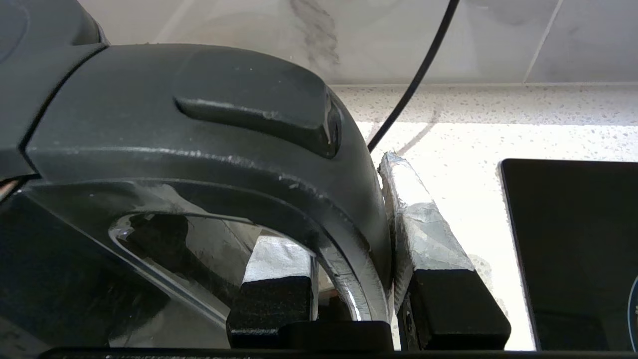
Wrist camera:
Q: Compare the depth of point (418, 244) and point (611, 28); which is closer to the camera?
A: Point (418, 244)
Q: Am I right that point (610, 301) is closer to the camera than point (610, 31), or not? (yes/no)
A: Yes
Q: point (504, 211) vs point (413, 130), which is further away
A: Point (413, 130)
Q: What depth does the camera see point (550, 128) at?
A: Approximately 0.373 m
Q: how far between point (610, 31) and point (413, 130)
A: Approximately 0.202 m
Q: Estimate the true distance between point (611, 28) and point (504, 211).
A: Approximately 0.198 m
